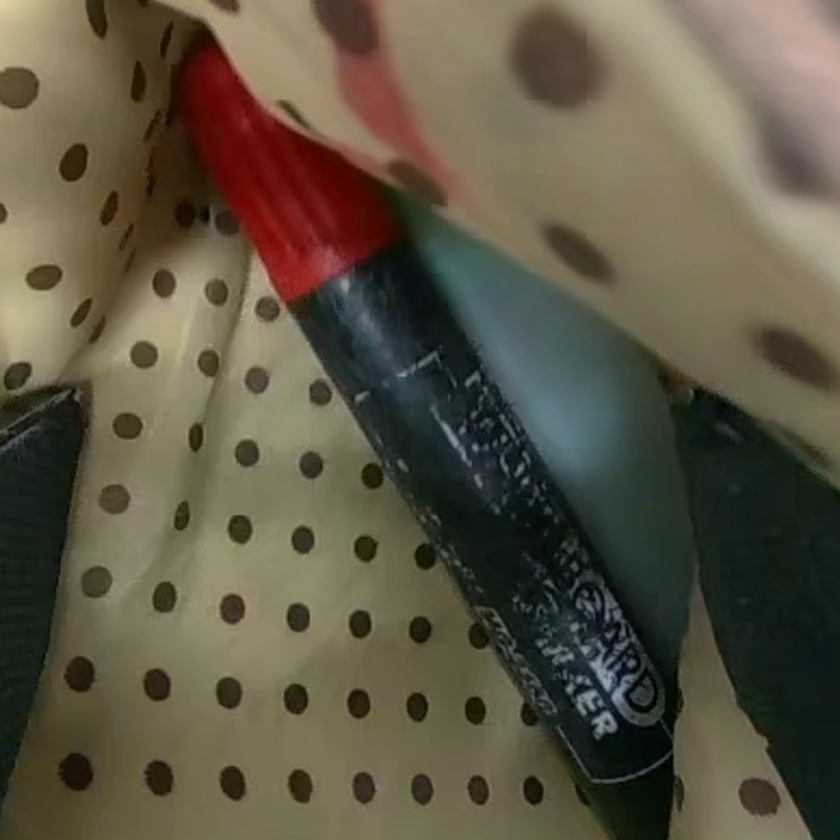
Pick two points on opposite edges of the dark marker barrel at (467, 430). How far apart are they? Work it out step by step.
Real size ≈ 1.7 cm
Edges: (392, 477), (508, 406)
Size in the image = √((508 - 392)² + (477 - 406)²) = 136 px
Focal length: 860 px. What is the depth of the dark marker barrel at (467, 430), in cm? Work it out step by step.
Depth = focal length · real size / size in the image = 860 · 1.7 / 136 = 10.8 cm
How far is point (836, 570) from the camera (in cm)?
6.7
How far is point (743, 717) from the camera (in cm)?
9.2
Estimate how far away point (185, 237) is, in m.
0.112
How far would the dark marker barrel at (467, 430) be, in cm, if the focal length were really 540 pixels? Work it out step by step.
Depth = focal length · real size / size in the image = 540 · 1.7 / 136 = 6.8 cm
